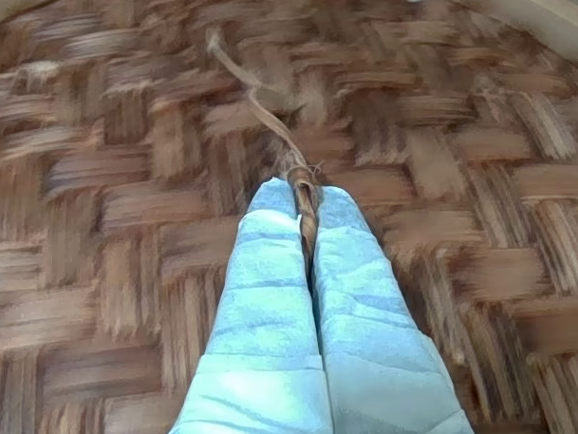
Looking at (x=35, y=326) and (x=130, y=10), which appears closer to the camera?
(x=35, y=326)

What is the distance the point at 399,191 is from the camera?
15.5 cm

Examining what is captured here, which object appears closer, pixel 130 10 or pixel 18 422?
pixel 18 422

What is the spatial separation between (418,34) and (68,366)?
135 millimetres

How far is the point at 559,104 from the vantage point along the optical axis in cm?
17.5

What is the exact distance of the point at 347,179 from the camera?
0.511 feet

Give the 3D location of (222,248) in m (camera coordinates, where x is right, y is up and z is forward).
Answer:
(-0.016, -0.007, 0.144)

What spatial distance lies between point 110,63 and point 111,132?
1.03 inches

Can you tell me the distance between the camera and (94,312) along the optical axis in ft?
0.441

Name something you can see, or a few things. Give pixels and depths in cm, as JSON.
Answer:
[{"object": "weave", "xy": [19, 256], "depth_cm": 14.0}]

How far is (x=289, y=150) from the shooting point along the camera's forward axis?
15.9 cm

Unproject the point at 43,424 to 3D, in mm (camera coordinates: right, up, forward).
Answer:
(-51, -43, 123)

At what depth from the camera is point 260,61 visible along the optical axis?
17.8 cm

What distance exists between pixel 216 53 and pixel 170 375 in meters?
0.095

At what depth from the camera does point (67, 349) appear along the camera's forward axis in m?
0.130

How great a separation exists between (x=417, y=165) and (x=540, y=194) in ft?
0.102

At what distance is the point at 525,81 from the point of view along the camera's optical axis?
7.03 inches
